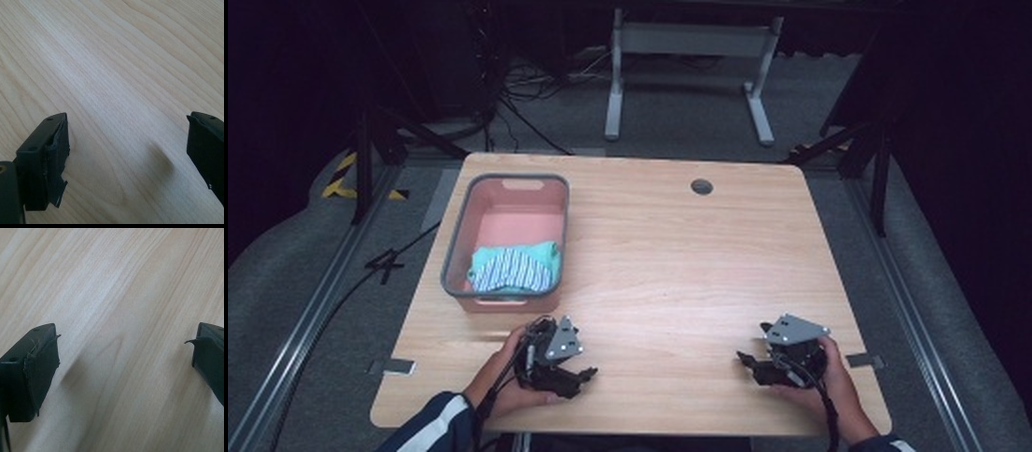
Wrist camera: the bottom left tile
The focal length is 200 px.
Question: Is it the case that the surface at (116, 301) lies farther from the camera than the surface at (142, 438)?
Answer: yes

Question: Is it the case that the surface at (181, 420) lies farther from the camera than the surface at (97, 320)?
Answer: no

Question: Could you estimate how far the pale wooden table near (119, 284) is from the camera, in millimeters? A rough figure will do.
Answer: 127 millimetres

Question: what depth is the surface at (117, 315) at
Use millimeters. A rough figure will do.
Answer: 119 millimetres

Question: How distant is the surface at (117, 315) from the pale wooden table near (119, 284), in millimeters? A rough figure will do.
Answer: 22 millimetres

Question: What's the depth to the surface at (159, 334), in millimeters? A rough figure will do.
Answer: 112 millimetres

Question: how about the surface at (222, 317), is it farther than 50 millimetres from the camera
Answer: yes

